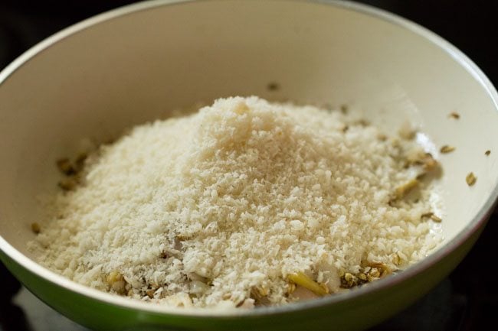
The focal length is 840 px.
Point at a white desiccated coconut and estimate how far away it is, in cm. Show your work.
Pixel: (235, 207)
Edges: (45, 225), (425, 189)
Span in the image = √((425 - 45)² + (225 - 189)²) = 382 px
Actual span ≈ 15.0 cm
Depth = focal length · actual span / span in the image = 840 · 15.0 / 382 = 33.0 cm
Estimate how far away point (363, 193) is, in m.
0.350
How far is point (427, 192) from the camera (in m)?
0.368
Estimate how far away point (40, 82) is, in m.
0.390
